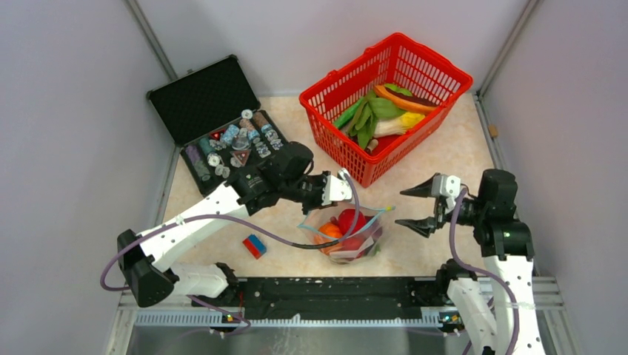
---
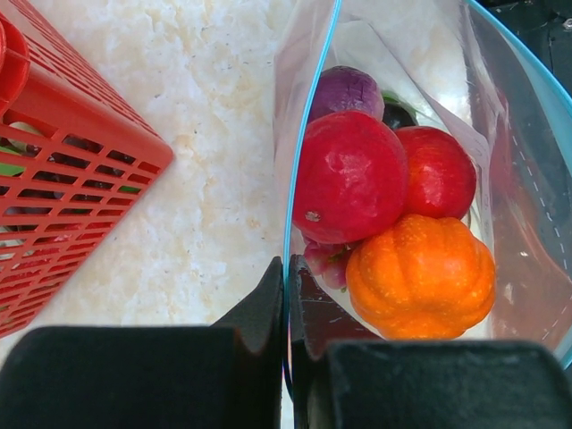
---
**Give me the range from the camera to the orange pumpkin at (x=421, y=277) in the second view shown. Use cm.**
around 19.4 cm

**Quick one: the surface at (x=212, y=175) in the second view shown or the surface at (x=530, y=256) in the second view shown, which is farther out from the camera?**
the surface at (x=212, y=175) in the second view shown

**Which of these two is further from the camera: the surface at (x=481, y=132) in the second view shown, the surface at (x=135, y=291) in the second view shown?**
the surface at (x=135, y=291) in the second view shown

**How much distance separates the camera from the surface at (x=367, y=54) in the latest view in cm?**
around 36.1 cm

